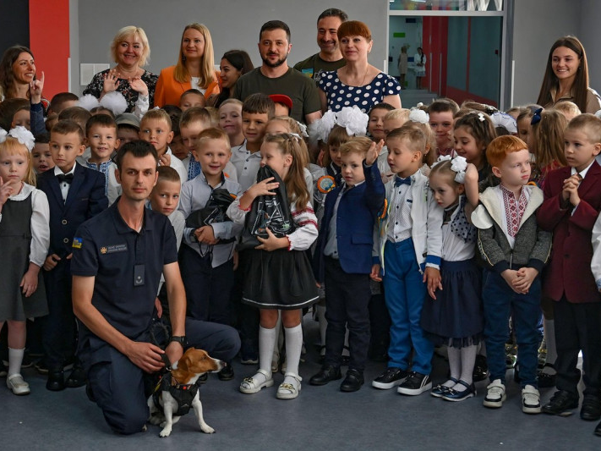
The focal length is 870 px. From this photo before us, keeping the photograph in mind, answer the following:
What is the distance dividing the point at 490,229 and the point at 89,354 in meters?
2.03

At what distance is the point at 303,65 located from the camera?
648 centimetres

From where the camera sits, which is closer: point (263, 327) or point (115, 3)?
point (263, 327)

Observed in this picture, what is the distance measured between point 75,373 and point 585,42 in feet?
30.6

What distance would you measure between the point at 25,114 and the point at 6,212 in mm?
1168

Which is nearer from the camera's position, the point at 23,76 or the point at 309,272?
the point at 309,272

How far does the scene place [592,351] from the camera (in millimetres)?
4169

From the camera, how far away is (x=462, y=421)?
4114 mm

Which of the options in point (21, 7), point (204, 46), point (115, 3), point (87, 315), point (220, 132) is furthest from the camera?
point (115, 3)

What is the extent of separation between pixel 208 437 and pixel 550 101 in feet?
11.0

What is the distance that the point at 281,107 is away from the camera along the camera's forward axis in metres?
5.30

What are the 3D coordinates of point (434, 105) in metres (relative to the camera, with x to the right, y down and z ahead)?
(0.83, -0.75, 5.42)

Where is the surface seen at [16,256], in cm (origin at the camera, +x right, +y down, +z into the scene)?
(-146, 16, 446)

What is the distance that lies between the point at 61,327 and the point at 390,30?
8950 mm

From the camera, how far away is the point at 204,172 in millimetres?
4786

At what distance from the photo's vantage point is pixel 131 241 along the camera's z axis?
4073mm

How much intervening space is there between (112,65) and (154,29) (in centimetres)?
81

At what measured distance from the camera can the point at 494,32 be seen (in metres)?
12.8

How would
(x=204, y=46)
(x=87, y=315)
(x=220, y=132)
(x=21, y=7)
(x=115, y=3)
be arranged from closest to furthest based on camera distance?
(x=87, y=315)
(x=220, y=132)
(x=204, y=46)
(x=21, y=7)
(x=115, y=3)

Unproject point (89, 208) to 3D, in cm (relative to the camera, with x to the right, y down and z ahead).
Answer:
(-113, -9, 464)

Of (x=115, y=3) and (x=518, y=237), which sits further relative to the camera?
(x=115, y=3)

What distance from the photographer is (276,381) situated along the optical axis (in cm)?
468

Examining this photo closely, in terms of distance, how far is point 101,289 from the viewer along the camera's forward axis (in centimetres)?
403
